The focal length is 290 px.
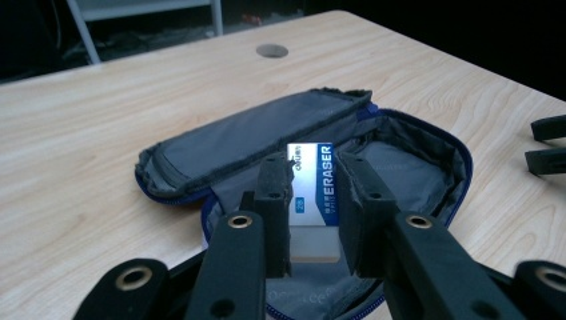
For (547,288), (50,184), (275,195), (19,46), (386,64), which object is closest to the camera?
(547,288)

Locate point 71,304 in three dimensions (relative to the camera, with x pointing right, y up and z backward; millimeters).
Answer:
(-129, -88, -174)

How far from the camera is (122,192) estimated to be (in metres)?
0.235

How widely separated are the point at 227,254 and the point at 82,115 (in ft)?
1.045

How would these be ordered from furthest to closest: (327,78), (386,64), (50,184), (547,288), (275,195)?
(386,64) > (327,78) > (50,184) > (275,195) > (547,288)

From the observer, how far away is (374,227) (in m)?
0.077

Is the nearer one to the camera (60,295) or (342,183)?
(342,183)

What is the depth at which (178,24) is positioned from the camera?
194.1 cm

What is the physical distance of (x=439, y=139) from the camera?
0.252 metres

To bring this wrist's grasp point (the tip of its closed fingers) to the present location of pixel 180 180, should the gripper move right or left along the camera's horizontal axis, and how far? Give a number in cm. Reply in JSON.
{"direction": "left", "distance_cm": 8.0}

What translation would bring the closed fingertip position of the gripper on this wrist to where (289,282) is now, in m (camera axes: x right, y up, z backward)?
(-0.006, -0.071, -0.071)

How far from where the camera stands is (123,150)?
0.270 meters

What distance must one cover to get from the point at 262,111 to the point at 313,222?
20.8 cm

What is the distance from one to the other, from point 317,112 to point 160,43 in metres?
1.961

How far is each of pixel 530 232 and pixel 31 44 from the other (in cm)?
166.6

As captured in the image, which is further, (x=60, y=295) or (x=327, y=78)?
(x=327, y=78)

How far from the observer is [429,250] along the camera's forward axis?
0.061m

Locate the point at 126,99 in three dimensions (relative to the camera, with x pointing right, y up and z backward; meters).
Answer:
(-0.178, 0.069, -0.326)

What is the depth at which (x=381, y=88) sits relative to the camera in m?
0.384

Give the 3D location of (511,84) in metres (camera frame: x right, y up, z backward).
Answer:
(0.336, 0.111, -0.422)

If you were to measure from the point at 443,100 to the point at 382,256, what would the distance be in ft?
1.193

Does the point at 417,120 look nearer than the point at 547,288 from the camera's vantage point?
No

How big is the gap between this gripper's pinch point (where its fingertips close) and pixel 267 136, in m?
0.124

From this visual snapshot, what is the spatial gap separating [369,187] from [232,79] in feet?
1.064

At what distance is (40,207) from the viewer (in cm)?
22.0

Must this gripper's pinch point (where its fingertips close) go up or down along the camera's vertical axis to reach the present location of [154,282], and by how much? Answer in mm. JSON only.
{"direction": "down", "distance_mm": 16}

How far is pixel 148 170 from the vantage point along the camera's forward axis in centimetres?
23.2
